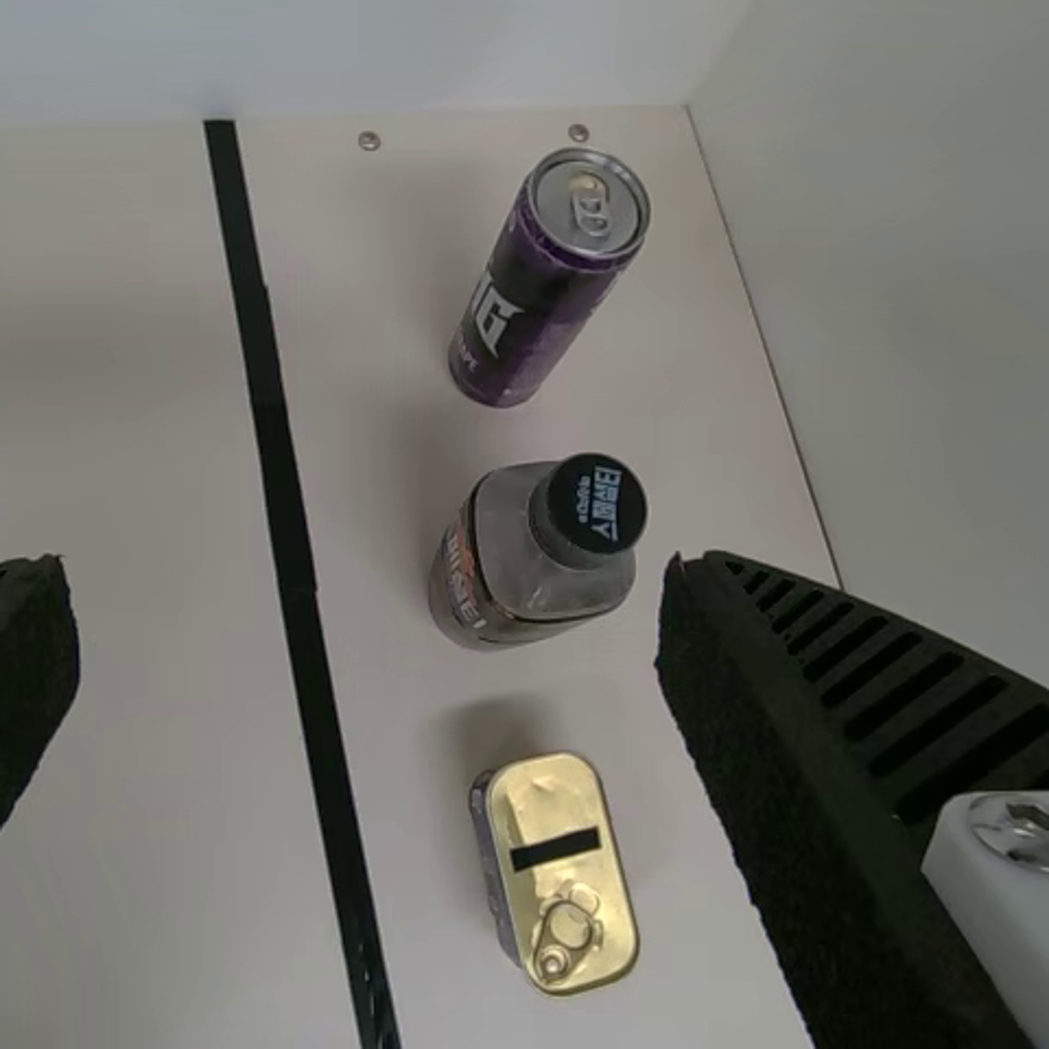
### Estimate depth: the can located at (543, 291).
A) 0.76 m B) 0.38 m
B

### How wide does the can located at (543, 291) measure?
A) 0.05 m B) 0.10 m C) 0.17 m D) 0.03 m
A

